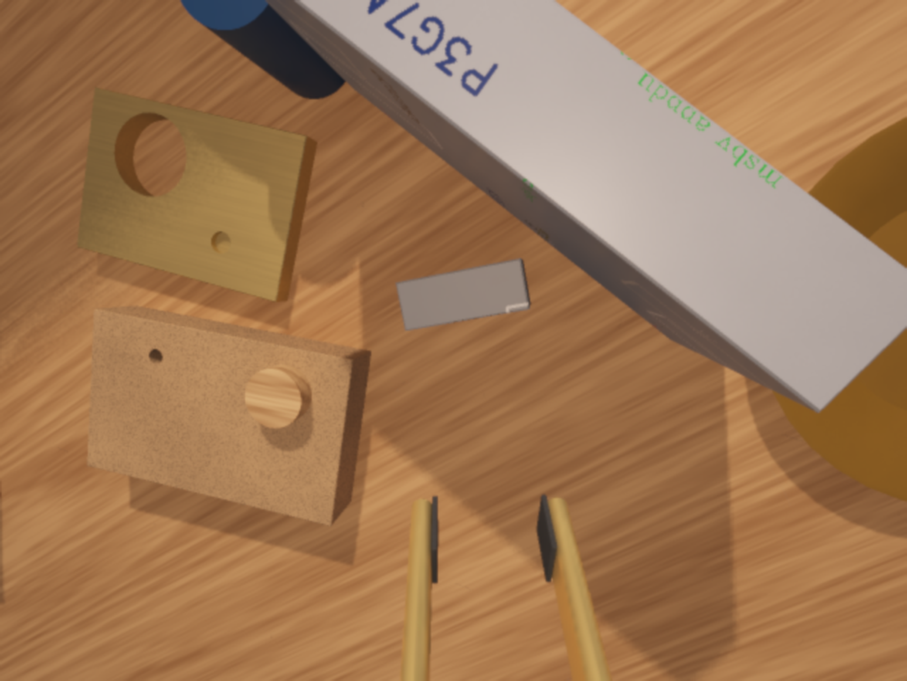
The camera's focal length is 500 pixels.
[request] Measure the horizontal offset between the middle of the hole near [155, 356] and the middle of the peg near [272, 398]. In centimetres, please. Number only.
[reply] 8.0
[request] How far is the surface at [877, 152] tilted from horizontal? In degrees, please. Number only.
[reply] 22
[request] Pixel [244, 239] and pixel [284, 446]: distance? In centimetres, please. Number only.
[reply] 11.9
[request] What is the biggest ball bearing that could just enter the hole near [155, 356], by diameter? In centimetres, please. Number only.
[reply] 0.9
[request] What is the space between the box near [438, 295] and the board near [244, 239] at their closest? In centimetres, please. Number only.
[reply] 7.5
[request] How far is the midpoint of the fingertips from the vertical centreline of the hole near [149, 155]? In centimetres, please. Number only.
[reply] 24.5
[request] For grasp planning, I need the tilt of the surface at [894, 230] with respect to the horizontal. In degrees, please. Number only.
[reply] 0
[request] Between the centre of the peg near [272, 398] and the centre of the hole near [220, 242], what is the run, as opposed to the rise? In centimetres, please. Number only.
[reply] 9.4
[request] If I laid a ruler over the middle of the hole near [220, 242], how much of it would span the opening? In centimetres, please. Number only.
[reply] 1.2
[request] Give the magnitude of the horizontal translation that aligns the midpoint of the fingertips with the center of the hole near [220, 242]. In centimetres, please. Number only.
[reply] 18.5
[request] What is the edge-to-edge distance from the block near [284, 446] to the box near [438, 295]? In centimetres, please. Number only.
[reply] 3.7
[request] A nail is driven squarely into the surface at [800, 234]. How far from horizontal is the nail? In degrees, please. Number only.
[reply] 90
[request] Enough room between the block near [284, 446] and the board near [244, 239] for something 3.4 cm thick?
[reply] No.
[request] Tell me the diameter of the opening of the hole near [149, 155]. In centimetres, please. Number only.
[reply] 4.7
